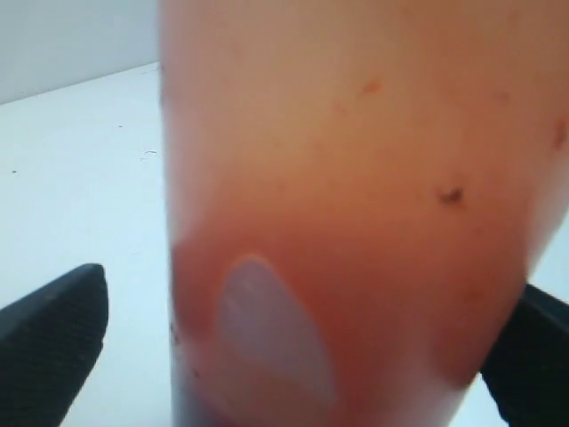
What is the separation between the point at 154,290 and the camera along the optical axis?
0.190 meters

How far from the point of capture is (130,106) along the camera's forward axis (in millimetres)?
346

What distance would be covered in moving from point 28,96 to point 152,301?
231 millimetres

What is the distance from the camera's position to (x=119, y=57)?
391 millimetres

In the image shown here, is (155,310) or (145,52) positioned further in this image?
(145,52)

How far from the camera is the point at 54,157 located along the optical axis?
269 millimetres

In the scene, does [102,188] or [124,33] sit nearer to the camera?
[102,188]

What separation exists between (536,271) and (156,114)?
0.274 metres

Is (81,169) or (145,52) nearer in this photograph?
(81,169)

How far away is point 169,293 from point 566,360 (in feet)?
0.484

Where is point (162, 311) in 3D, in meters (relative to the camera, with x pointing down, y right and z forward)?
(0.048, -0.050, 0.181)

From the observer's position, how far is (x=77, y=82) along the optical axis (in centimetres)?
36.4

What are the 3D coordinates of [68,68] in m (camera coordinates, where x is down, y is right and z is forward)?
(-0.099, -0.171, 0.350)

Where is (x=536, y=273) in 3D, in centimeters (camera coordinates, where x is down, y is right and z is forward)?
(4.1, 13.2, 23.0)

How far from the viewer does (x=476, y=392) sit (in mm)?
166

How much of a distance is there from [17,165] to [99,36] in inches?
6.13

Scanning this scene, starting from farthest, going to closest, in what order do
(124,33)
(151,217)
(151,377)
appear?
(124,33)
(151,217)
(151,377)

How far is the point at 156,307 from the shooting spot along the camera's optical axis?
0.599 ft

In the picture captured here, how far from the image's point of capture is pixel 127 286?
0.624 feet

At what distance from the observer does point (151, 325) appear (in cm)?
17.5

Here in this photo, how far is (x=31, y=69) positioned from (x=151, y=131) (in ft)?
0.335

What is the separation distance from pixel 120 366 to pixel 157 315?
1.01 inches

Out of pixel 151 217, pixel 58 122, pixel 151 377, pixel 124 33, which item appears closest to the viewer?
pixel 151 377
